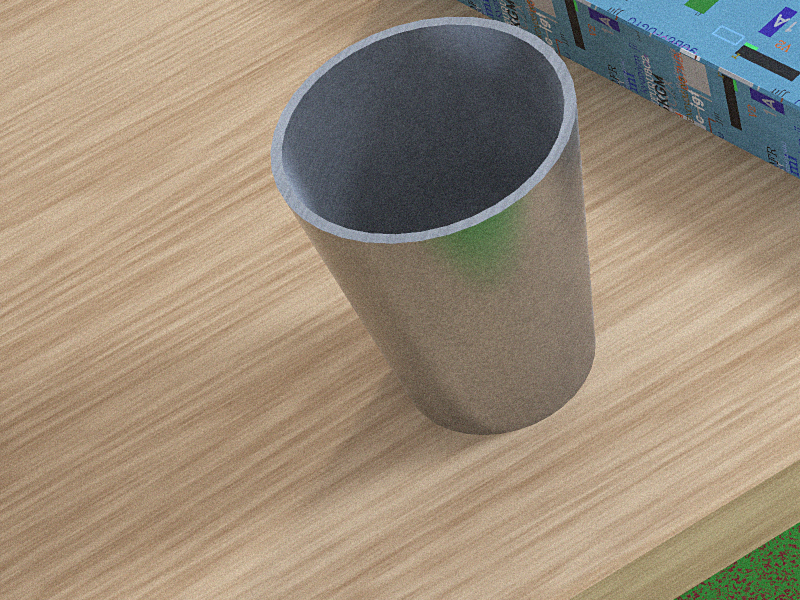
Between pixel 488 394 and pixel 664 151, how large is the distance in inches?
4.51

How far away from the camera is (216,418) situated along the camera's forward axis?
0.646 meters

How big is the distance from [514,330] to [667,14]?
13.4cm

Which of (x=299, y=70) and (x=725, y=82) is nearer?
(x=725, y=82)

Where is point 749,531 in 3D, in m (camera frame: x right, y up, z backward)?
(0.094, -0.062, -0.599)

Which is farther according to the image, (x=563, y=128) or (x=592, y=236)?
(x=592, y=236)

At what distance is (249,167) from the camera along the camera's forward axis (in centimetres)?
71.1

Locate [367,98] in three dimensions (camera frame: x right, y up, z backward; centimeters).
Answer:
(-0.9, 5.4, -60.0)

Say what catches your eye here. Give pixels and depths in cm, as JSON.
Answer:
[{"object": "cup", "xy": [438, 161], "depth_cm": 62.0}]

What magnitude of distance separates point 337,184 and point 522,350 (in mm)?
68

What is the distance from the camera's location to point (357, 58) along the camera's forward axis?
0.593m

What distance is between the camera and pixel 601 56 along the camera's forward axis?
690 millimetres

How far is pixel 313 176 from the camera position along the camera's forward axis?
1.938 ft

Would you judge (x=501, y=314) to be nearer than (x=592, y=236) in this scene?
Yes

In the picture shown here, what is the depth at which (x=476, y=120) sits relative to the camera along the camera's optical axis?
1.999 ft

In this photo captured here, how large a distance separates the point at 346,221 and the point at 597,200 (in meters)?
0.094

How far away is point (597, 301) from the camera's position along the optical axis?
2.098ft

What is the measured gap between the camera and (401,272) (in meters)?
0.553
